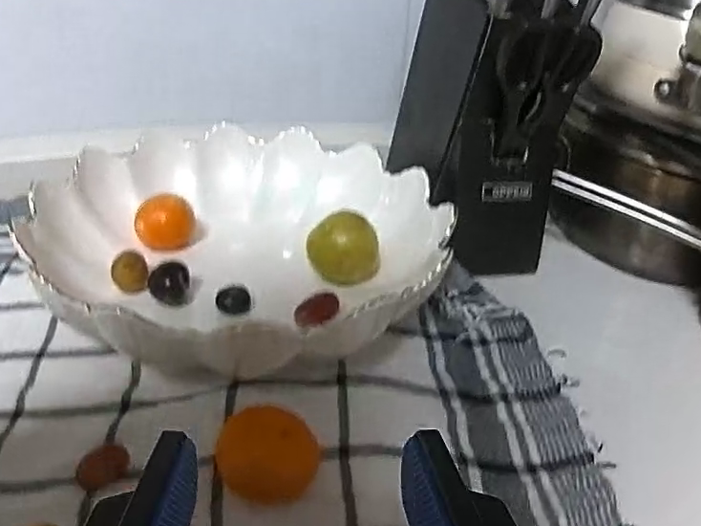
To put the knife block at pixel 452,100 on the opposite side of the orange fruit at pixel 266,449 in the camera's view, should it be moved right or left?
left
If both were the same real size, which would look smaller in the photo: the knife block at pixel 452,100 or the orange fruit at pixel 266,449?
the knife block
Stretching a string straight from the camera to each, which of the knife block at pixel 452,100 or the orange fruit at pixel 266,449 needs more string?
the knife block
To line the knife block at pixel 452,100 up vertically with the orange fruit at pixel 266,449 in the picture, must the knife block at pixel 452,100 slide to the right?
no
